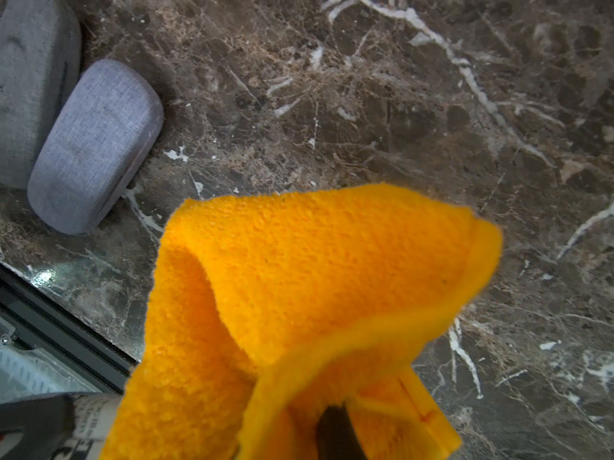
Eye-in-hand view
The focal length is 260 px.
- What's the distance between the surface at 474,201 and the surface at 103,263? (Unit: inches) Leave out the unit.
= 14.1
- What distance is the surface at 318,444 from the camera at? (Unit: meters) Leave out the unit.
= 0.063
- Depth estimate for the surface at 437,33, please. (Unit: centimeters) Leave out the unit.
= 18.6
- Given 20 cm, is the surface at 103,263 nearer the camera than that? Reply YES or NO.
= NO.
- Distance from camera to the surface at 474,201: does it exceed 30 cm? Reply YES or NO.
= NO.
